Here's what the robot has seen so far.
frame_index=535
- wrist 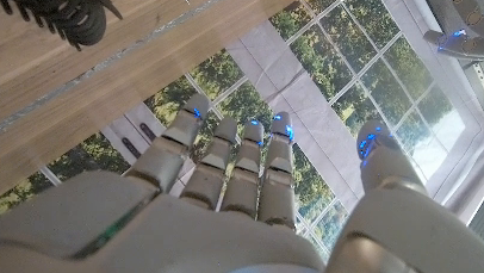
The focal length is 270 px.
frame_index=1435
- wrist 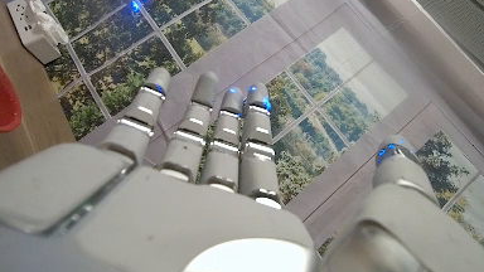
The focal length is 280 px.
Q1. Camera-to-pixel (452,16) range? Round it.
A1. 121 centimeters

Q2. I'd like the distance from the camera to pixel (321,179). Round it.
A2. 59 centimeters

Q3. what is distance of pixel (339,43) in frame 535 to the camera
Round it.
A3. 77 centimeters

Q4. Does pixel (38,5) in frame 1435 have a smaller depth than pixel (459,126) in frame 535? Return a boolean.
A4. true

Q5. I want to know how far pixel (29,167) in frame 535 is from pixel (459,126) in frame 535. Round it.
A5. 117 centimeters

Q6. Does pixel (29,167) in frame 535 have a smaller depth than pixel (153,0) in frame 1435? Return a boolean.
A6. true

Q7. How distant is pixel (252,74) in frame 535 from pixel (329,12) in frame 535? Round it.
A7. 31 centimeters

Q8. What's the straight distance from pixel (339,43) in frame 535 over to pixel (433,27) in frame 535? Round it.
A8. 35 centimeters

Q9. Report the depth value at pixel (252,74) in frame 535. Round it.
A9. 70 centimeters

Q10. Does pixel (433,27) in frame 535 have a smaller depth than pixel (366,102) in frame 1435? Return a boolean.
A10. false

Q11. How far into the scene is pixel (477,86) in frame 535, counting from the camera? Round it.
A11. 165 centimeters

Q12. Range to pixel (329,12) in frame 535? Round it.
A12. 78 centimeters

